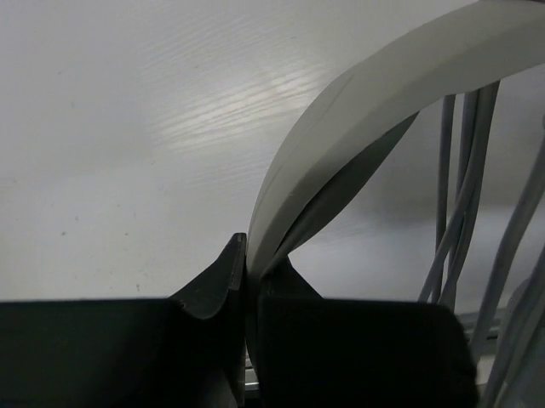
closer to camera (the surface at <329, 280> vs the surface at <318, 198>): the surface at <318, 198>
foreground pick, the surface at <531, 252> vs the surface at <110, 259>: the surface at <531, 252>
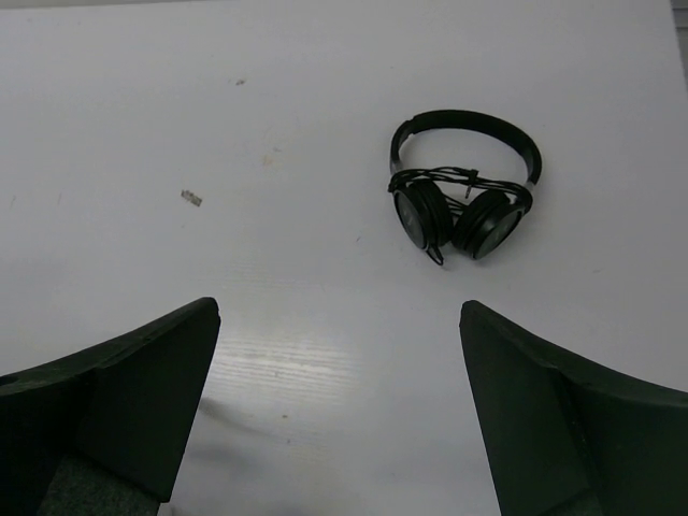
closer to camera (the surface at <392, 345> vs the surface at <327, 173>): the surface at <392, 345>
